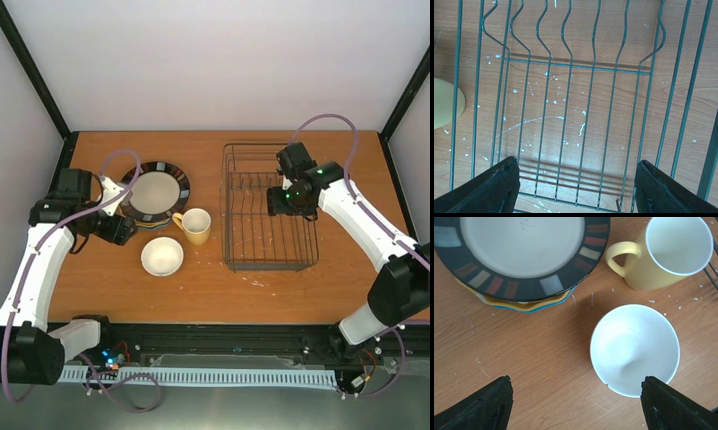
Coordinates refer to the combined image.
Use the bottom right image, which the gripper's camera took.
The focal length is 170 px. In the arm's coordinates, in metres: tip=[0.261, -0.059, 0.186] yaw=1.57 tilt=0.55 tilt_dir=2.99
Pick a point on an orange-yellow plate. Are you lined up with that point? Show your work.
Orange-yellow plate: pixel (529, 305)
Going straight down, the gripper lands at: (566, 359)
Offset right in the picture ~ -0.050 m
Offset up in the picture ~ 0.075 m
Picture right, in the arm's axes = (cos(yaw), sin(yaw)) = (cos(1.57), sin(1.57)) = (0.001, 1.000)
Picture up, in the arm's axes = (-sin(yaw), cos(yaw)) = (-1.000, 0.001)
Move = offset right * picture right + offset up * picture up = -0.050 * (0.001, 1.000) + 0.075 * (-1.000, 0.001) = (-0.075, -0.050) m
Goal = tip + move = (0.261, -0.059) + (-0.075, -0.050) = (0.186, -0.109) m
Length of the move = sqrt((-0.075)**2 + (-0.050)**2) = 0.090 m
Lined up (within 0.02 m)? 0.090 >= 0.02, so no
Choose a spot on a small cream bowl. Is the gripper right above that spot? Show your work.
Small cream bowl: pixel (633, 348)
Going straight down, the gripper lands at: (566, 359)
Offset right in the picture ~ 0.107 m
Offset up in the picture ~ 0.018 m
Picture right, in the arm's axes = (cos(yaw), sin(yaw)) = (cos(1.57), sin(1.57)) = (0.001, 1.000)
Picture up, in the arm's axes = (-sin(yaw), cos(yaw)) = (-1.000, 0.001)
Move = offset right * picture right + offset up * picture up = 0.107 * (0.001, 1.000) + 0.018 * (-1.000, 0.001) = (-0.018, 0.107) m
Goal = tip + move = (0.261, -0.059) + (-0.018, 0.107) = (0.243, 0.048) m
Length of the move = sqrt((-0.018)**2 + 0.107**2) = 0.109 m
Lined up (within 0.02 m)? 0.109 >= 0.02, so no
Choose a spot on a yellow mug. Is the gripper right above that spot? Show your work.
Yellow mug: pixel (664, 257)
Going straight down, the gripper lands at: (566, 359)
Offset right in the picture ~ 0.147 m
Offset up in the picture ~ 0.154 m
Picture right, in the arm's axes = (cos(yaw), sin(yaw)) = (cos(1.57), sin(1.57)) = (0.001, 1.000)
Picture up, in the arm's axes = (-sin(yaw), cos(yaw)) = (-1.000, 0.001)
Move = offset right * picture right + offset up * picture up = 0.147 * (0.001, 1.000) + 0.154 * (-1.000, 0.001) = (-0.154, 0.147) m
Goal = tip + move = (0.261, -0.059) + (-0.154, 0.147) = (0.107, 0.088) m
Length of the move = sqrt((-0.154)**2 + 0.147**2) = 0.213 m
Lined up (within 0.02 m)? 0.213 >= 0.02, so no
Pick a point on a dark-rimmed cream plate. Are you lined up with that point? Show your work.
Dark-rimmed cream plate: pixel (522, 248)
Going straight down, the gripper lands at: (566, 359)
Offset right in the picture ~ -0.060 m
Offset up in the picture ~ 0.150 m
Picture right, in the arm's axes = (cos(yaw), sin(yaw)) = (cos(1.57), sin(1.57)) = (0.001, 1.000)
Picture up, in the arm's axes = (-sin(yaw), cos(yaw)) = (-1.000, 0.001)
Move = offset right * picture right + offset up * picture up = -0.060 * (0.001, 1.000) + 0.150 * (-1.000, 0.001) = (-0.150, -0.060) m
Goal = tip + move = (0.261, -0.059) + (-0.150, -0.060) = (0.111, -0.119) m
Length of the move = sqrt((-0.150)**2 + (-0.060)**2) = 0.162 m
Lined up (within 0.02 m)? 0.162 >= 0.02, so no
